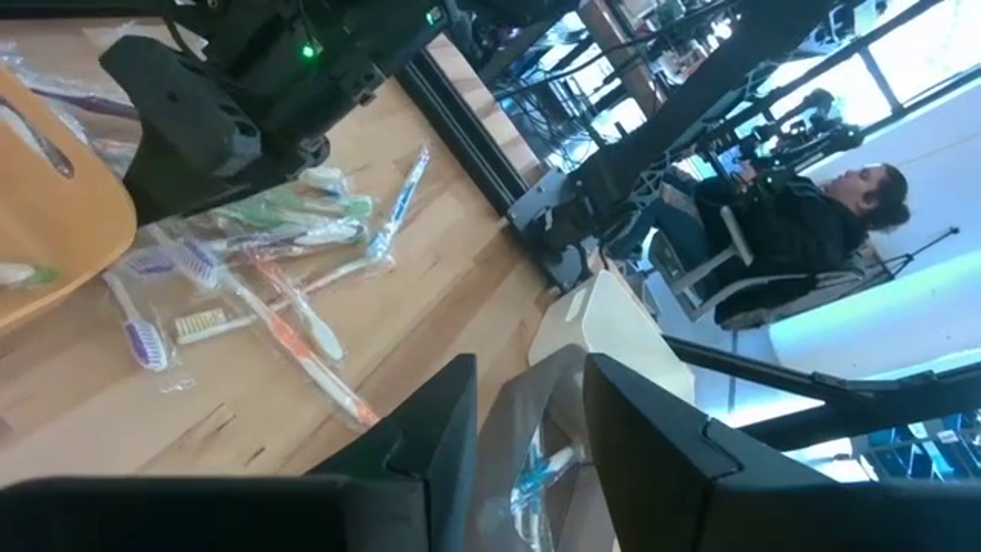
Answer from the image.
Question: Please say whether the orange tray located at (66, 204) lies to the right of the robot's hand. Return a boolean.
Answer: False

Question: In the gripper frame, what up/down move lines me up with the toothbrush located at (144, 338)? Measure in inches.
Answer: Down 2.8 inches.

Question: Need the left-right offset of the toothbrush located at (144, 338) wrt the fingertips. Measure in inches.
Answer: Left 8.3 inches.

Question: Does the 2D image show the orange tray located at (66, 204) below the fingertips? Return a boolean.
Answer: False.

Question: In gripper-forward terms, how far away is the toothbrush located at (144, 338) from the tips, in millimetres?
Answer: Approx. 156 millimetres.

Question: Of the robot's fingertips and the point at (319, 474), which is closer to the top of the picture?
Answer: The robot's fingertips.

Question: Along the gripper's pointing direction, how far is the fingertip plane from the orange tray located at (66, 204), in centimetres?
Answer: Approx. 15.1 centimetres.

